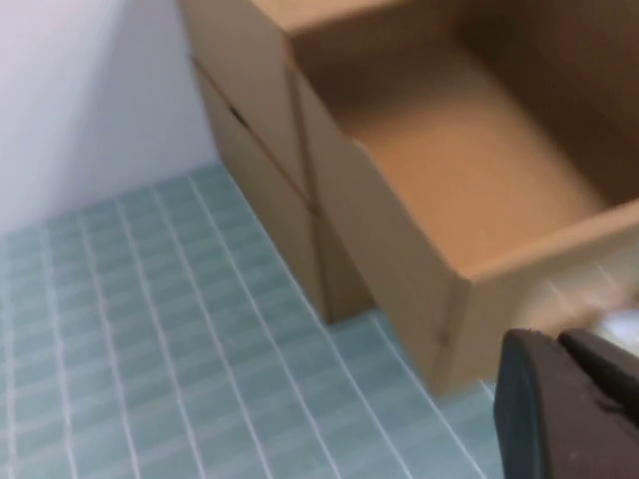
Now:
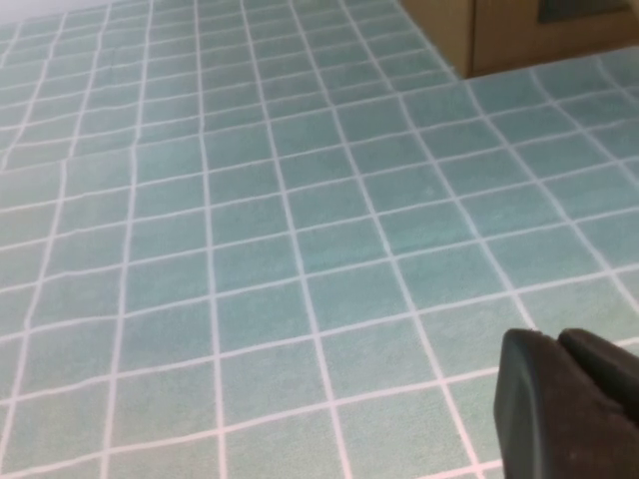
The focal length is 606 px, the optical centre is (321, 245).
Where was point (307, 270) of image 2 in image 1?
out of view
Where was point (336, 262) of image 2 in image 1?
out of view
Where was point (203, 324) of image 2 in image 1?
out of view
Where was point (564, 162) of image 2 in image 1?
[406, 416]
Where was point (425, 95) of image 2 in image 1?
[299, 346]
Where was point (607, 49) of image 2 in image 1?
hidden
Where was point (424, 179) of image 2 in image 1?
[309, 444]
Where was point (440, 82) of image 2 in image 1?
[309, 330]
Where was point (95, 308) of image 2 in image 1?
out of view
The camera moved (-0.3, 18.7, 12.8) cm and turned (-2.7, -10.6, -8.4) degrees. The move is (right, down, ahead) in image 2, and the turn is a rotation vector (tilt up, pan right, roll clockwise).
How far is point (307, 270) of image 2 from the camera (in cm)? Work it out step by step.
Match in image 1: out of view, so can't triangulate
Estimated depth ≈ 33.5 cm
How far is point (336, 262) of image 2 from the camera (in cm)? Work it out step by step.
Match in image 1: out of view, so can't triangulate
Estimated depth ≈ 33.7 cm
